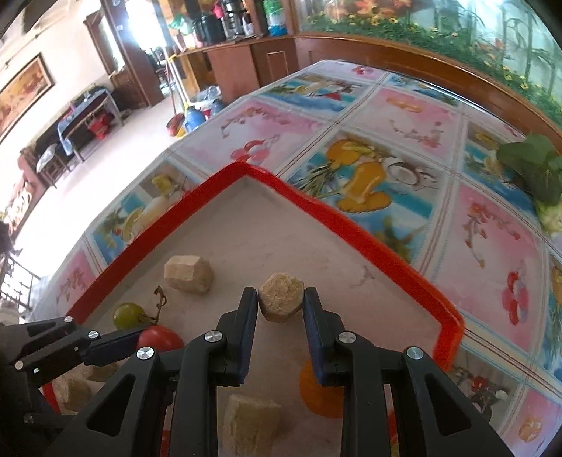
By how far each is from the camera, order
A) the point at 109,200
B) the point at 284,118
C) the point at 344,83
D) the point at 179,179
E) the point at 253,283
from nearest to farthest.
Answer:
the point at 253,283 → the point at 179,179 → the point at 284,118 → the point at 344,83 → the point at 109,200

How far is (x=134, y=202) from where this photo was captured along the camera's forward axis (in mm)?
206

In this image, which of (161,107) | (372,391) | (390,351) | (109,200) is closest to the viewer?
(372,391)

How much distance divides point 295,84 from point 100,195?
2.17m

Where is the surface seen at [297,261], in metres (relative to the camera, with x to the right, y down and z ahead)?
(0.011, 0.022, 0.148)

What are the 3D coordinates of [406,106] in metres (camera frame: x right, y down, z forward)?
(0.175, -0.170, 0.247)

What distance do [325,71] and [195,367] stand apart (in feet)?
1.46

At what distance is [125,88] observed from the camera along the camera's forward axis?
2558 millimetres

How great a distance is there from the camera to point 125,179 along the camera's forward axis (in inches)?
65.13

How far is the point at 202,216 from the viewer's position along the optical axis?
0.17 metres

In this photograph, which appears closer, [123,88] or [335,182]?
[335,182]

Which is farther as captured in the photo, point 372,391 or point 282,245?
point 282,245

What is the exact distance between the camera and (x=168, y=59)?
128.8 centimetres

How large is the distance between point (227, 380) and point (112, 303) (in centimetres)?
14.5

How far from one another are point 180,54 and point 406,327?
6.432ft

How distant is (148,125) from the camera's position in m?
2.26

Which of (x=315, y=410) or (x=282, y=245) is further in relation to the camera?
(x=282, y=245)

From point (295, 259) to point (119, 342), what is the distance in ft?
0.41

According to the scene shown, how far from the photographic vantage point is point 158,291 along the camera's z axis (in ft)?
0.48

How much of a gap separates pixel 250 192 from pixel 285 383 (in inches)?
5.57

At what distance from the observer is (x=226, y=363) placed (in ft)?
0.22

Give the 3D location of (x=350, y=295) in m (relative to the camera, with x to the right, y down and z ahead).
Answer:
(0.043, 0.041, 0.130)

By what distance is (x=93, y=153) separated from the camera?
229.5 centimetres
